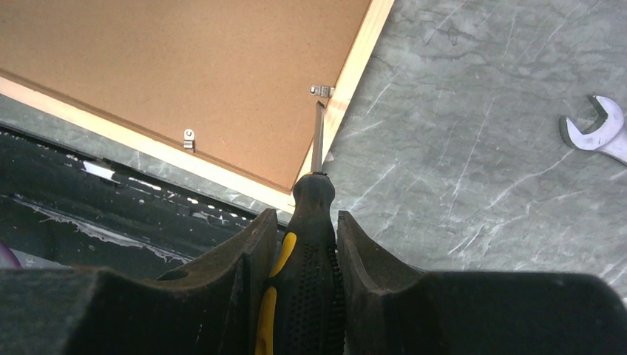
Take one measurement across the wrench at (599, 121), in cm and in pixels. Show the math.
Actual span ≈ 4.2 cm
Edge pixels: (590, 150), (607, 98)
Apparent span = √((607 - 590)² + (150 - 98)²) = 55 px
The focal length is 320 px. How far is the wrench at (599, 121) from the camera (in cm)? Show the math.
Depth = focal length × actual span / apparent span = 320 × 4.2 / 55 = 24.4 cm
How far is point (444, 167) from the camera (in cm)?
27.9
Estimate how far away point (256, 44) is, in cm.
25.3
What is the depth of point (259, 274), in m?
0.109
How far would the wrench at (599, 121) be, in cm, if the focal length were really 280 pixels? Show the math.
Depth = focal length × actual span / apparent span = 280 × 4.2 / 55 = 21.4 cm
